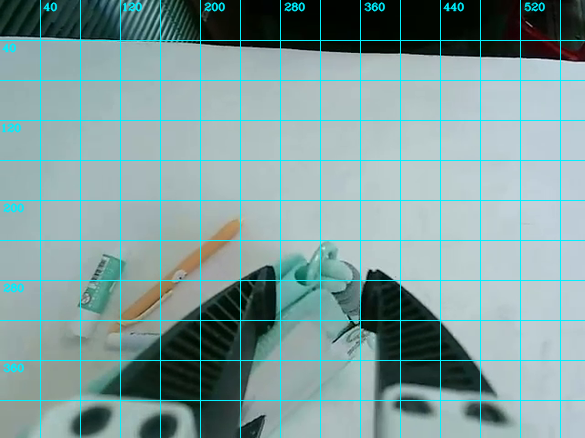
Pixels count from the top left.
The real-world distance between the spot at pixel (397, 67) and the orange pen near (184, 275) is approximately 287 mm.
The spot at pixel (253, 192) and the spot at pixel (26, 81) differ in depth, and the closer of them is the spot at pixel (253, 192).
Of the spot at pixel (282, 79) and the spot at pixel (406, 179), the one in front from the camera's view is the spot at pixel (406, 179).
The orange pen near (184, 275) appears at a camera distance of 350 mm.
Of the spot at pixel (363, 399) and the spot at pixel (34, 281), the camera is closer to the spot at pixel (363, 399).
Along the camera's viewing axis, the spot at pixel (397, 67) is 416 mm out.
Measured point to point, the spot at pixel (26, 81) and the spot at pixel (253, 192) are 311 mm apart.
